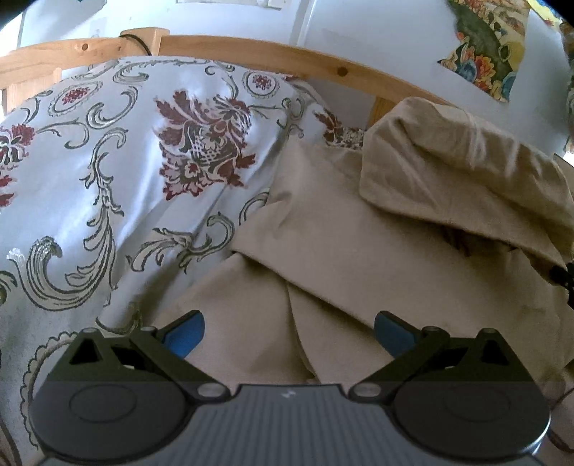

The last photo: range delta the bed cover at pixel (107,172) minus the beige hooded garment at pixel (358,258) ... -65 mm
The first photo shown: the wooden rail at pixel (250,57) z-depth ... 419 mm
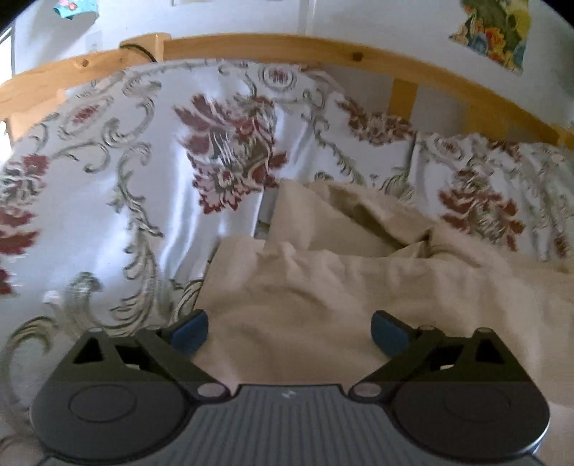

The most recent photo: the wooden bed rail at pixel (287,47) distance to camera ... 395 mm
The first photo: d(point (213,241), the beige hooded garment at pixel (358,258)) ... 140 mm
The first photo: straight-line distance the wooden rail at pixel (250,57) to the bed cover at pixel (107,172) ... 389 mm
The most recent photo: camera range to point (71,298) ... 129 mm
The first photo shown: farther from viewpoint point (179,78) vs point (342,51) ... point (342,51)
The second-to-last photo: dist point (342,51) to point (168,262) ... 548 mm
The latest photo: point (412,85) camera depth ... 424 mm
